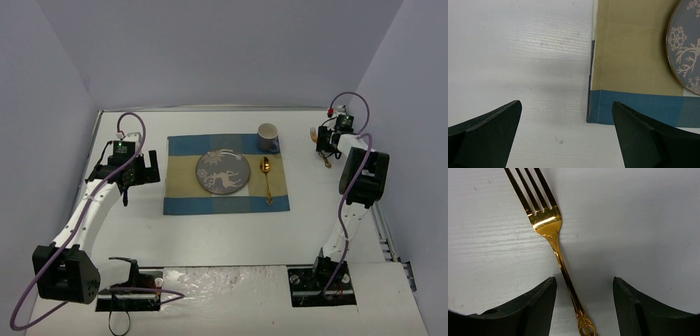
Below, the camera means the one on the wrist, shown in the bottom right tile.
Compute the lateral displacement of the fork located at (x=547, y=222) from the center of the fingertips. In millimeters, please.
The left-right offset of the fork located at (x=547, y=222) with respect to the end effector is 30 millimeters to the left.
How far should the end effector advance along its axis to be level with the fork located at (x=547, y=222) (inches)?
The forward offset of the fork located at (x=547, y=222) from the gripper's fingertips along the gripper's axis is 1.2 inches.
